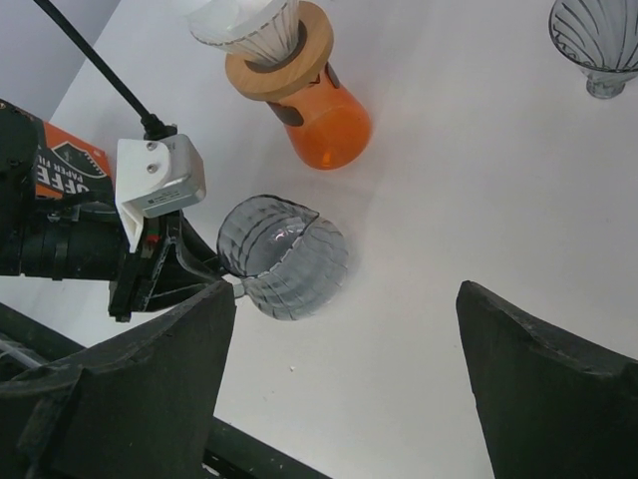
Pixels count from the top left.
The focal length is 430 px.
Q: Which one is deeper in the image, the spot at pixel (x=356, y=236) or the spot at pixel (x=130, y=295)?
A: The spot at pixel (x=356, y=236)
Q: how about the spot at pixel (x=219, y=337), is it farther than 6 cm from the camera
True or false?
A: True
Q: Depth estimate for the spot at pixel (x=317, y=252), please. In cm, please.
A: 37.4 cm
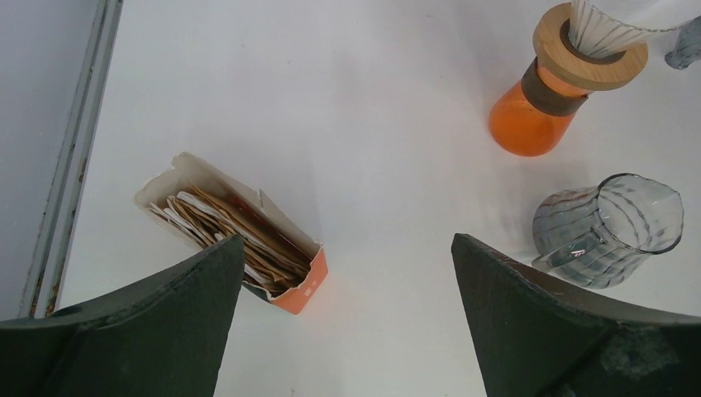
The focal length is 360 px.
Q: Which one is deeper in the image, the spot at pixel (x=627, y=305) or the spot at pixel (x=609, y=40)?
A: The spot at pixel (x=609, y=40)
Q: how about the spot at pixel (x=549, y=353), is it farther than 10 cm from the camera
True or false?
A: False
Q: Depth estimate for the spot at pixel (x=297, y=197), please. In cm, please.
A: 41.1 cm
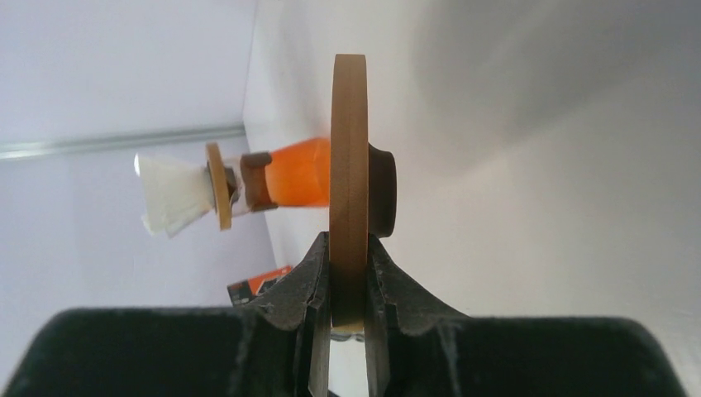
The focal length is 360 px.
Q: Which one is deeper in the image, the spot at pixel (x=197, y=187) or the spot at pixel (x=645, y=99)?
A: The spot at pixel (x=197, y=187)
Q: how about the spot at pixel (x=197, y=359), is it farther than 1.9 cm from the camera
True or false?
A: True
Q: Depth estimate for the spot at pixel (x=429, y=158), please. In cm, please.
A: 25.9 cm
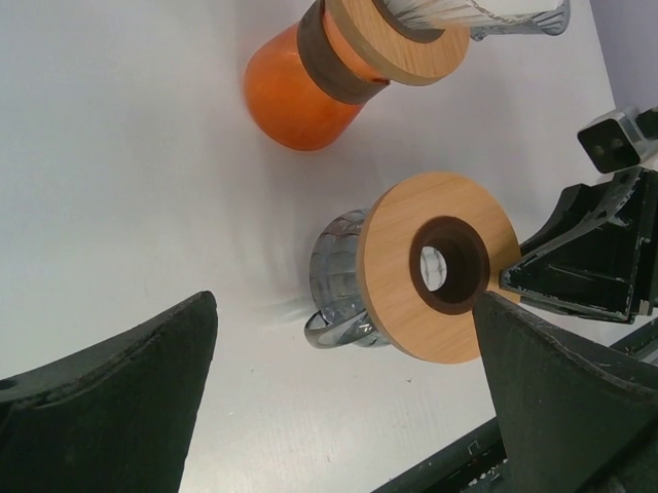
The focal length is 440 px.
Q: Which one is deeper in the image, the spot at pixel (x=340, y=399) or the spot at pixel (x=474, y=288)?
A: The spot at pixel (x=340, y=399)
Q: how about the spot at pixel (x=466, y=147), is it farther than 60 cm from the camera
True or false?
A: False
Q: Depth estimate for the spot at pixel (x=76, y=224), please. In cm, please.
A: 27.2 cm
